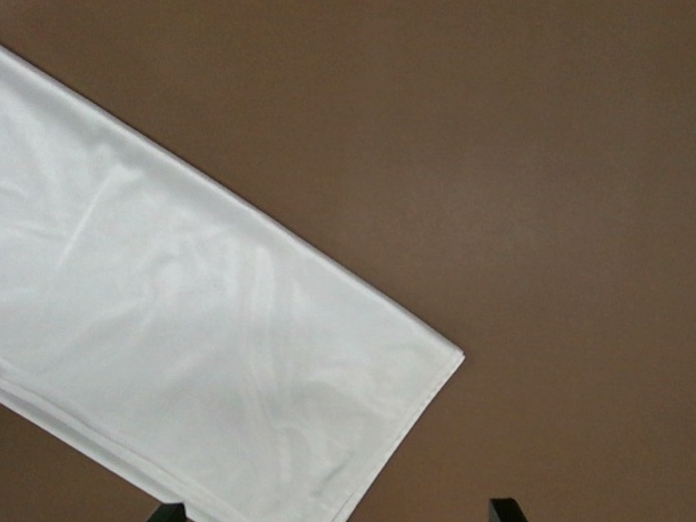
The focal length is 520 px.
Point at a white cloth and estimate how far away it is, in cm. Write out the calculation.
Pixel: (135, 310)
Edges: (48, 430), (207, 180)
Apparent span = sqrt((207 - 48)^2 + (430 - 180)^2) = 296 px
Physical span: about 35.5 cm
Depth = focal length * physical span / apparent span = 520 * 35.5 / 296 = 62.4 cm
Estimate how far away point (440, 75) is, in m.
0.571
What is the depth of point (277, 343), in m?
0.601
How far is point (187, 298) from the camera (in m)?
0.596
